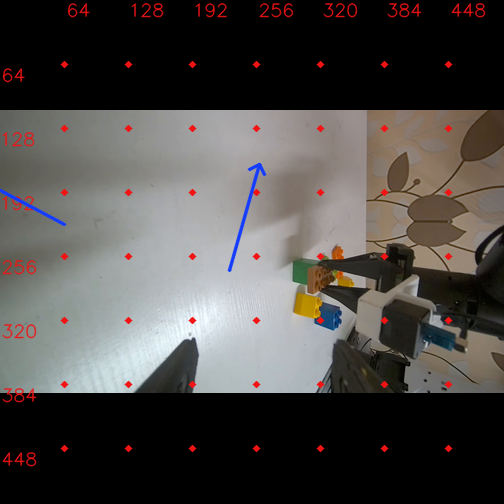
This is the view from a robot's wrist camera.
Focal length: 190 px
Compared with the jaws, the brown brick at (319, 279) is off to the right.
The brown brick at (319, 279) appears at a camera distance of 28.2 centimeters.
